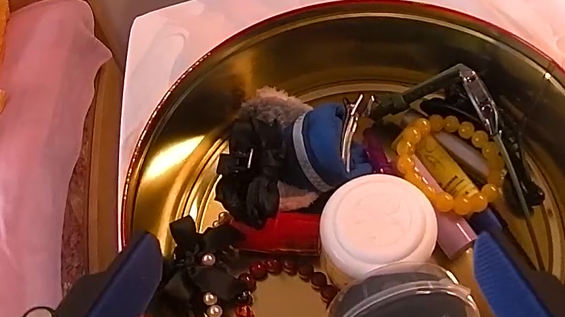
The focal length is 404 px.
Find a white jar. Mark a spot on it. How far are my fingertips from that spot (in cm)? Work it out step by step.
Where the fingertips would meet: pixel (315, 230), depth ≈ 13.1 cm
White jar: pixel (378, 226), depth ≈ 18.8 cm
Forward = object depth − fingertip depth = 18.8 − 13.1 = 5.7 cm
Right of the fingertips ≈ 3.0 cm
Down from the fingertips ≈ 1.4 cm
Distance = √(forward² + right² + down²) = √(5.7² + 3.0² + 1.4²) = 6.6 cm
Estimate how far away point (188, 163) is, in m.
0.244
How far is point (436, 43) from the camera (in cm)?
27.3
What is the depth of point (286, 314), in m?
0.219
